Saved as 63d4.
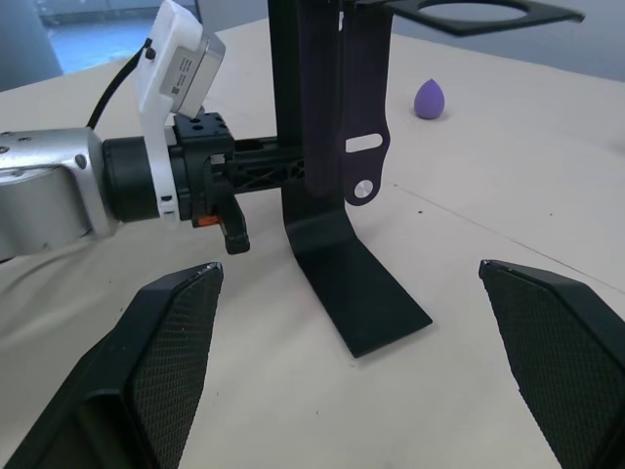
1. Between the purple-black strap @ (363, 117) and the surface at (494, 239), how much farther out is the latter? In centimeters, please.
11.1
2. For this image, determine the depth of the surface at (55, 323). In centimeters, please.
25.1
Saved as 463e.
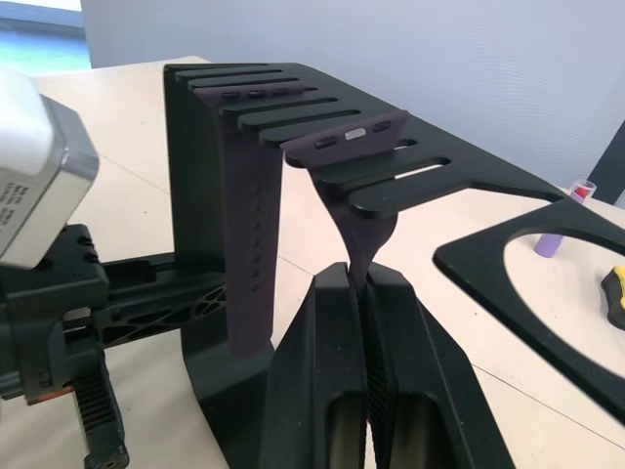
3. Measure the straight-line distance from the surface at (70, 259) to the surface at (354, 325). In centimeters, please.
10.1
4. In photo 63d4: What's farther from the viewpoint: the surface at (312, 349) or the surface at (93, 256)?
surface at (93, 256)
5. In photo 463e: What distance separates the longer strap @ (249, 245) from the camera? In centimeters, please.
13.5
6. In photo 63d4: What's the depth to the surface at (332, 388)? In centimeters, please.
21.4
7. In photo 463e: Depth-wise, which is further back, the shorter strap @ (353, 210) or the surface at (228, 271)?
surface at (228, 271)
